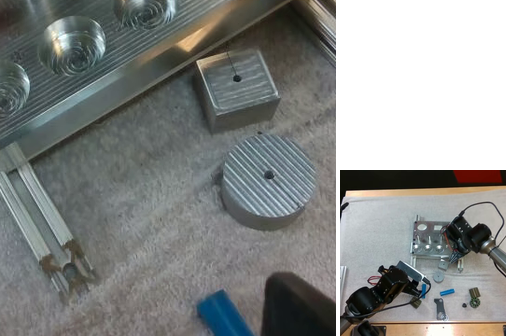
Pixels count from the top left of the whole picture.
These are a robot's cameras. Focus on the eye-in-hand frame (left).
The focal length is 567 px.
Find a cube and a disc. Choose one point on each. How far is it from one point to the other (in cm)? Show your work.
Cube: at (237, 90), depth ~ 33.9 cm
Disc: at (268, 182), depth ~ 31.6 cm
Offset across the image ~ 5.5 cm
Depth offset = 33.9 - 31.6 = 2.3 cm
Straight-line distance = sqrt(offset across the image**2 + depth offset**2) = sqrt(5.5**2 + 2.3**2) = 6.0 cm
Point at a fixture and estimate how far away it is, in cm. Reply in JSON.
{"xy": [90, 111], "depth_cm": 34.1}
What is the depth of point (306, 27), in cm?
37.3
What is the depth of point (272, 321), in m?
0.096
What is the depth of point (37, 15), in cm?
34.7
